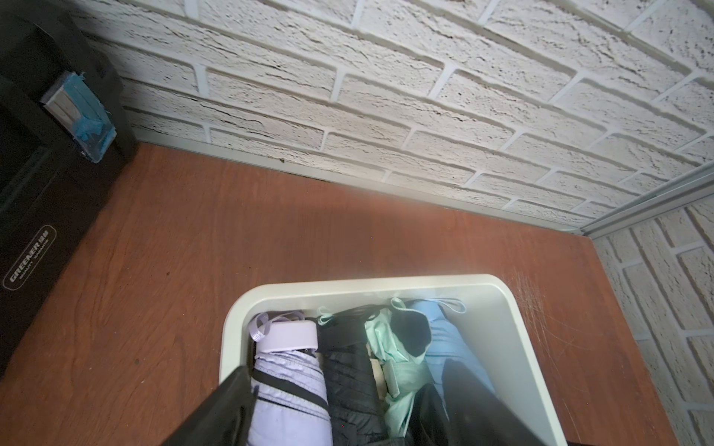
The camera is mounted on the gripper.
Are the gripper fingertips closer than 37 cm to the storage box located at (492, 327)? -> Yes.
